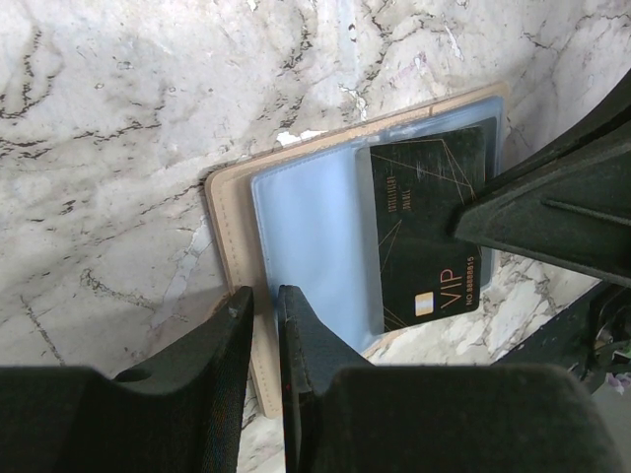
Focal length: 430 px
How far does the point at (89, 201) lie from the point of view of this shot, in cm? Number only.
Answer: 11.3
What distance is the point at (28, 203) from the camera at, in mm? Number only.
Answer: 105
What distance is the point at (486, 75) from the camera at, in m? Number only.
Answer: 0.202
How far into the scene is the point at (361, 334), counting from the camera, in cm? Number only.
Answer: 18.7
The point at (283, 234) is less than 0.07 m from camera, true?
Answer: nope
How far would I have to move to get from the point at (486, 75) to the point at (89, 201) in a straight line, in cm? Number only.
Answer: 17.8
